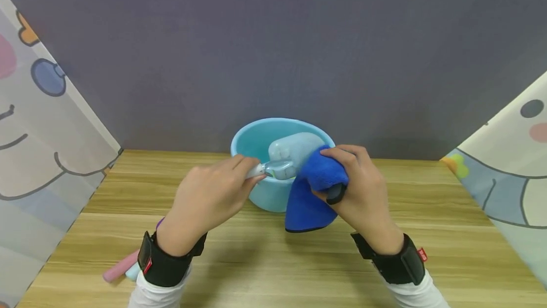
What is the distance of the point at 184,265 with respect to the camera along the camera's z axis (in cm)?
26.4

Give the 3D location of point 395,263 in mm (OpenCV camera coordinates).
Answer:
(161, 160, 296)

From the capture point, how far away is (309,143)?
0.321 metres

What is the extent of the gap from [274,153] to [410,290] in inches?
10.81

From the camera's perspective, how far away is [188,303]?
0.381 meters

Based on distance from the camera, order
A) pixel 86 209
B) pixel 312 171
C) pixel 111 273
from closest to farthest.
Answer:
pixel 312 171 < pixel 111 273 < pixel 86 209

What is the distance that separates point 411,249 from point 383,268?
0.047 m

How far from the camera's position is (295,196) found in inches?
15.27

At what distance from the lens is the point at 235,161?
28.6 centimetres

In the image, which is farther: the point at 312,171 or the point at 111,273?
the point at 111,273

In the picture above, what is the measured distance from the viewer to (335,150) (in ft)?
0.994

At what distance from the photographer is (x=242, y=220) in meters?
0.521

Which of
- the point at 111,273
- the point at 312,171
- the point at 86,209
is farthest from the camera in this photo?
the point at 86,209

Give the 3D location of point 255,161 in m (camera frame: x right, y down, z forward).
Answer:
(-0.024, 0.011, 0.290)

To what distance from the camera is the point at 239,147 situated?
47.1 centimetres

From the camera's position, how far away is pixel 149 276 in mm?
252

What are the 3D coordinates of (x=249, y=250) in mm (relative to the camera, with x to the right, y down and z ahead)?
(-51, 230, 467)

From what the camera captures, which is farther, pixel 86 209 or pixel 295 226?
pixel 86 209

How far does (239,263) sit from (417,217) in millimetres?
444

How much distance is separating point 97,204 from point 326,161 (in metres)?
0.565

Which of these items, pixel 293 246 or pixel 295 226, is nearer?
pixel 295 226

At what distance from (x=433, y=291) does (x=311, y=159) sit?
0.258 metres

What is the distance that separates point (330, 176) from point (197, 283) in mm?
348
